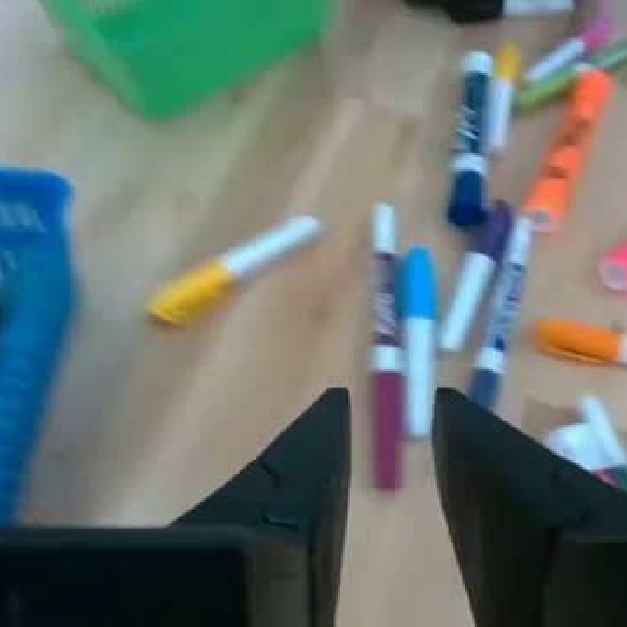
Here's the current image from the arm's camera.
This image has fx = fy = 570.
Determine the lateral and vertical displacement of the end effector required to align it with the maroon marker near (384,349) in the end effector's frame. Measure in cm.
right by 0.6 centimeters, then down by 3.8 centimeters
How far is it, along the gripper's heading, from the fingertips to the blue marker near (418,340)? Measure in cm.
12.5 centimeters
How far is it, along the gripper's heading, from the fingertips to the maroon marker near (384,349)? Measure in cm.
12.3 centimeters
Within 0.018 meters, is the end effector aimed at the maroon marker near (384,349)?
no
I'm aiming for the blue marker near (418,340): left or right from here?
right
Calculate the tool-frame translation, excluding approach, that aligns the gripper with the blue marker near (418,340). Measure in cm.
right by 2.1 centimeters, then down by 3.5 centimeters
